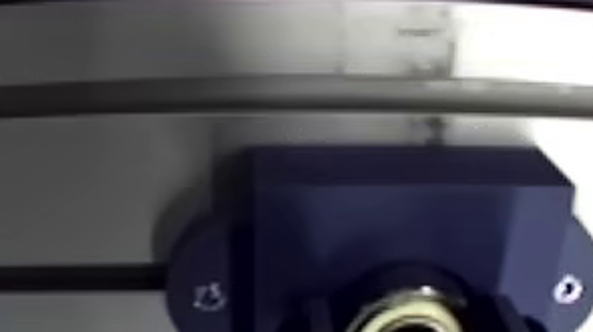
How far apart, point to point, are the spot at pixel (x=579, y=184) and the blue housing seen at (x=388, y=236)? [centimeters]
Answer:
6.2 centimeters.
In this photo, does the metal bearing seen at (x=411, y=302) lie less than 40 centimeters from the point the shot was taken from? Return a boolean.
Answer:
True
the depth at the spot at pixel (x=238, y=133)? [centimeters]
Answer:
18.8 centimeters.
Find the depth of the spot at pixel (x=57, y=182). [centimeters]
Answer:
18.9 centimeters.
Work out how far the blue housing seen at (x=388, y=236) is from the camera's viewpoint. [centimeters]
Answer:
17.5 centimeters.
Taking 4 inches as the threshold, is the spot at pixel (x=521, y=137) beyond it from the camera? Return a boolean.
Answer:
True
